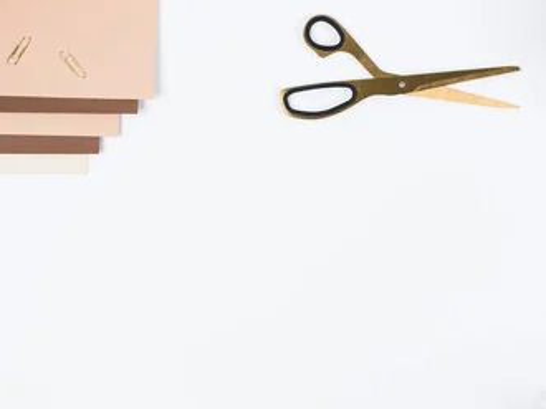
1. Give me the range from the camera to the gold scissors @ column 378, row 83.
Close to 1184 millimetres.
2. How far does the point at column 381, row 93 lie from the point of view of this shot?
Looks like 1185 millimetres.
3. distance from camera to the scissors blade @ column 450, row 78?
It's roughly 1186 millimetres from the lens.
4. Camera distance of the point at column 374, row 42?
Approximately 1187 millimetres.
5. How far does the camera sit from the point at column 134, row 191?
Its depth is about 1179 millimetres.
